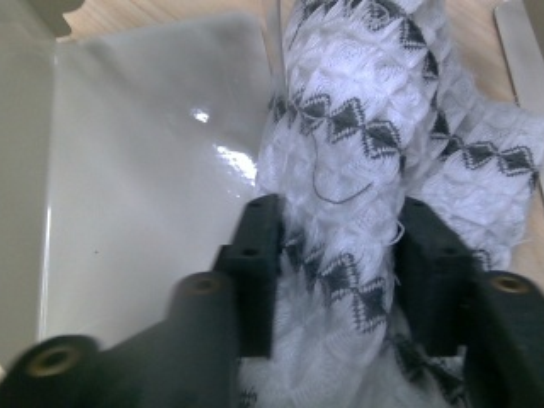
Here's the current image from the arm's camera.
How far away from the viewer does pixel [483, 252] sit?
=> 9.2 centimeters
How far away from the viewer does pixel [14, 33] sit?
=> 14.0 centimeters
How far away from the viewer does pixel [429, 85] sit?
=> 8.3 centimeters
How far away from the viewer does pixel [38, 97] sit?
=> 14.4 centimeters
